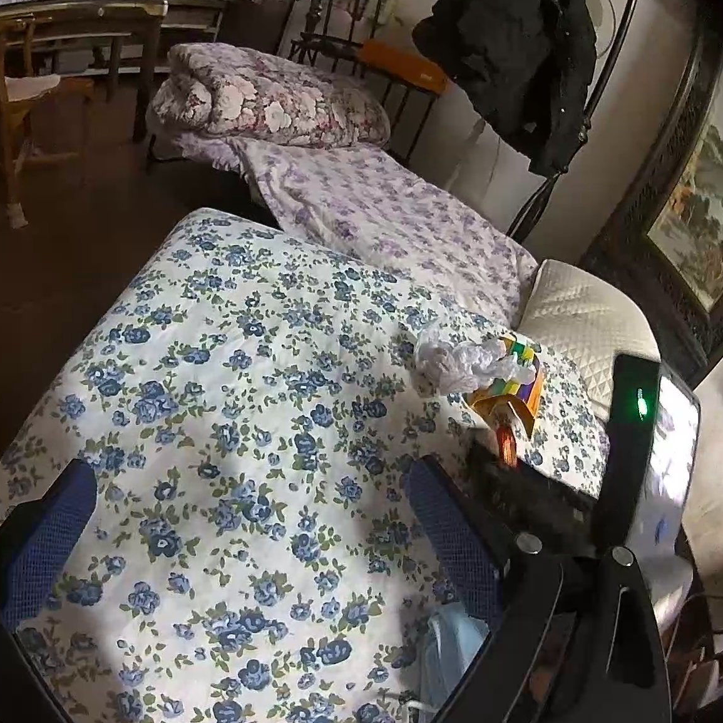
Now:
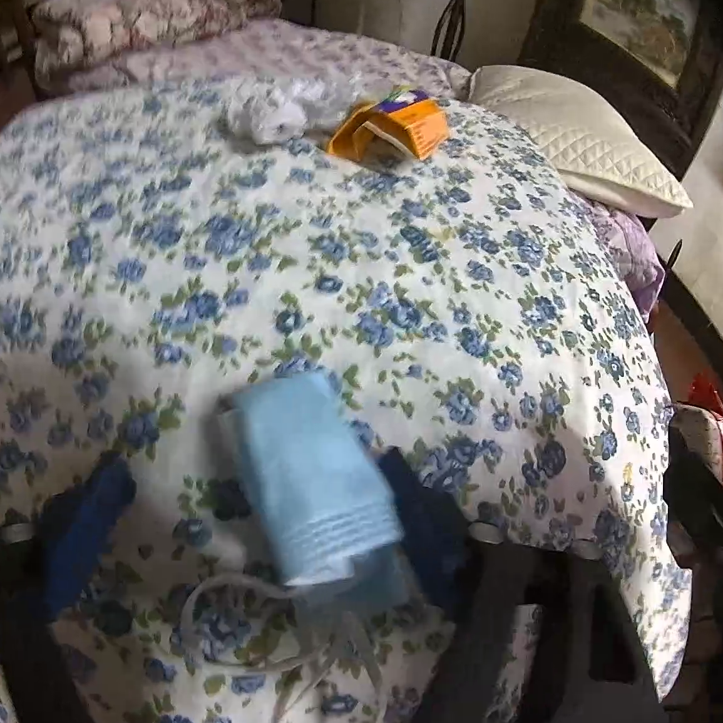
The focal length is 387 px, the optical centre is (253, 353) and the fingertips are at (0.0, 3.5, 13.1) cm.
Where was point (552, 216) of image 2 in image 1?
[585, 476]
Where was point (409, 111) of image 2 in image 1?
[533, 394]
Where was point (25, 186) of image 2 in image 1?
[235, 335]
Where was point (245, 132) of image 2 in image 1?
[425, 372]
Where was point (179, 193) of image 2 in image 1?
[379, 420]
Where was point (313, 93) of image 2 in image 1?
[484, 364]
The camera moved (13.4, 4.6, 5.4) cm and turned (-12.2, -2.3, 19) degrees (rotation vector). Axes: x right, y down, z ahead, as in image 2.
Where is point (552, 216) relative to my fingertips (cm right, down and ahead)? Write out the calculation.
In image 1: (585, 476)
Lens distortion: too large to triangulate
Depth ≈ 18.9 cm
Right of the camera ≈ 20.0 cm
Down from the camera ≈ -9.2 cm
Offset = (right, down, depth) − fingertips = (20.0, -9.2, 18.9) − (0.0, 3.5, 13.1) = (20.0, -12.7, 5.8) cm
Between the fingers? no
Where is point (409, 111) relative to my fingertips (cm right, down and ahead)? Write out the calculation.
In image 1: (533, 394)
Lens distortion: too large to triangulate
Depth ≈ 18.1 cm
Right of the camera ≈ 9.1 cm
Down from the camera ≈ -14.3 cm
Offset = (right, down, depth) − fingertips = (9.1, -14.3, 18.1) − (0.0, 3.5, 13.1) = (9.1, -17.8, 5.0) cm
Between the fingers? no
